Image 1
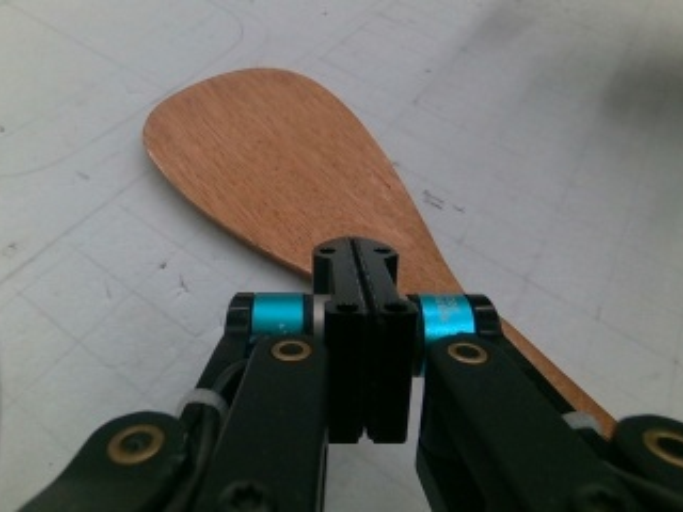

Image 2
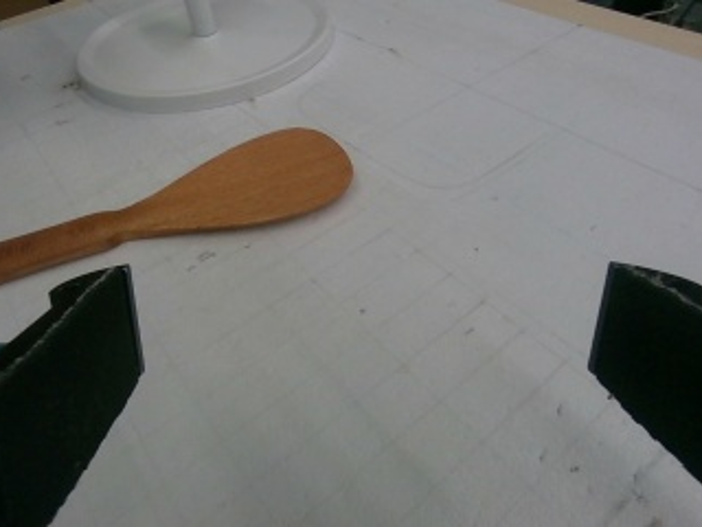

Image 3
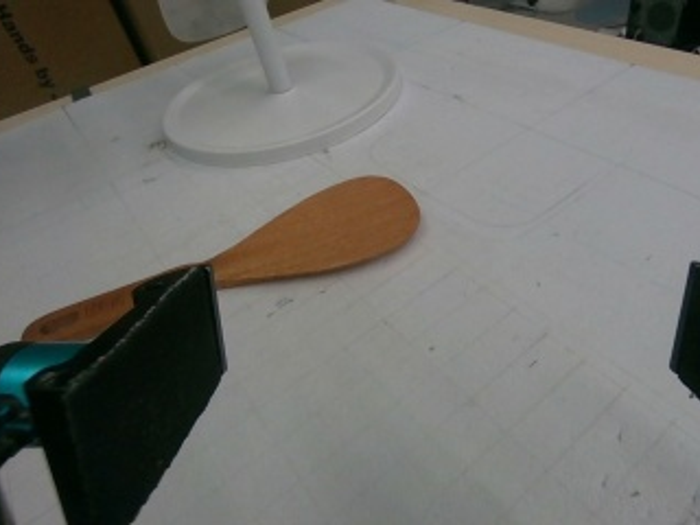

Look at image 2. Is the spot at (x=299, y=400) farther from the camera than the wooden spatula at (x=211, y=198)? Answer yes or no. no
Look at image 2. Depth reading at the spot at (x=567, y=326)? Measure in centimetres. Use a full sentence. The picture puts the spot at (x=567, y=326) at a depth of 19.9 cm.
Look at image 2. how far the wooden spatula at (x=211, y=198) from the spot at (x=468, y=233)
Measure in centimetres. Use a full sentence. Going straight from the wooden spatula at (x=211, y=198) to the spot at (x=468, y=233) covers 13.2 cm.
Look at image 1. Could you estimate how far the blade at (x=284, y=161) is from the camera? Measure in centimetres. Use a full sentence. Along the camera's viewing axis, the blade at (x=284, y=161) is 16.0 cm out.
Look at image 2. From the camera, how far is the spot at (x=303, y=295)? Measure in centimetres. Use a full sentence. The z-distance from the camera to the spot at (x=303, y=295) is 21.3 cm.
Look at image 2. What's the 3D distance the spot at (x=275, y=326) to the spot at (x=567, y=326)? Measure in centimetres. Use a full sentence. The real-world distance between the spot at (x=275, y=326) and the spot at (x=567, y=326) is approximately 11.9 cm.
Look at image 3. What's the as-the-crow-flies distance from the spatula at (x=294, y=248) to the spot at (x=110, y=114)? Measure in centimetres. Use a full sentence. The spatula at (x=294, y=248) and the spot at (x=110, y=114) are 32.1 cm apart.
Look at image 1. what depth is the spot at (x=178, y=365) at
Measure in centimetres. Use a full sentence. In camera coordinates, the spot at (x=178, y=365) has a depth of 11.8 cm.
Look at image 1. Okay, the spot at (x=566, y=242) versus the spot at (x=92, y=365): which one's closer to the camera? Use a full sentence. Of the spot at (x=566, y=242) and the spot at (x=92, y=365), nearest the camera position is the spot at (x=92, y=365).
